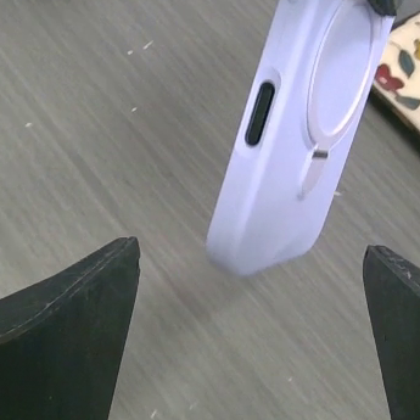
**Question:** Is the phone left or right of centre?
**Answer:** Right

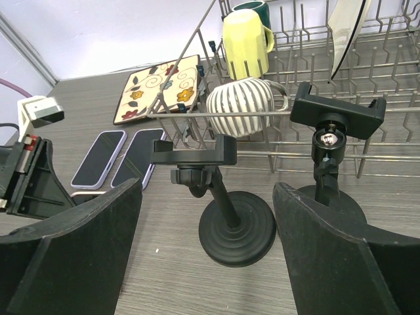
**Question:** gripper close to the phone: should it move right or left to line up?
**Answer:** Left

